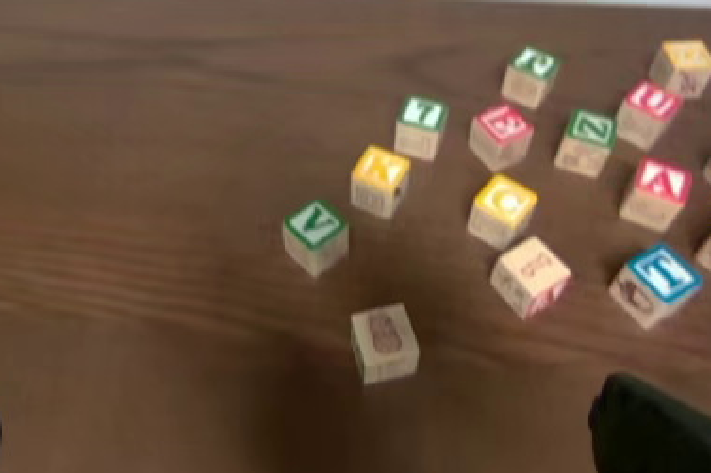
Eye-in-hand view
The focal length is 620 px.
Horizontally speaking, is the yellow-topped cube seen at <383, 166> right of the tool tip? yes
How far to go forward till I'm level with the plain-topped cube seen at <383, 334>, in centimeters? 19.2 centimeters from the fingertips.
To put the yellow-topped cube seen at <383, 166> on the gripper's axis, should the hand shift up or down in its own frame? Go down.
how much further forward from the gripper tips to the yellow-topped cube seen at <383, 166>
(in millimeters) 297 millimeters or so.
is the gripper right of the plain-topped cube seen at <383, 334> no
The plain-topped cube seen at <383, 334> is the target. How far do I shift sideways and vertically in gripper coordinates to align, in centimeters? Go 5.1 centimeters right and 14.1 centimeters down.
